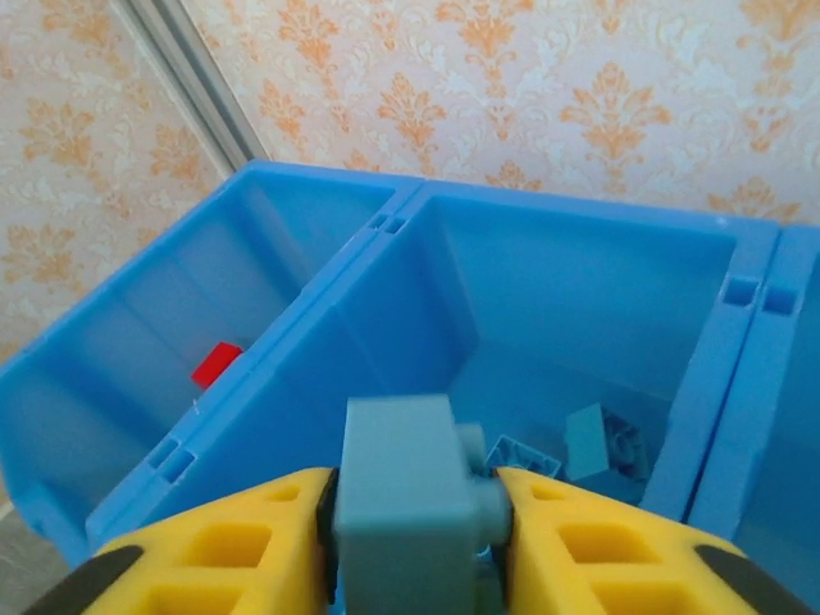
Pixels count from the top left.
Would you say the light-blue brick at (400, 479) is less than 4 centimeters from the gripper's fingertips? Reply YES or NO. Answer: YES.
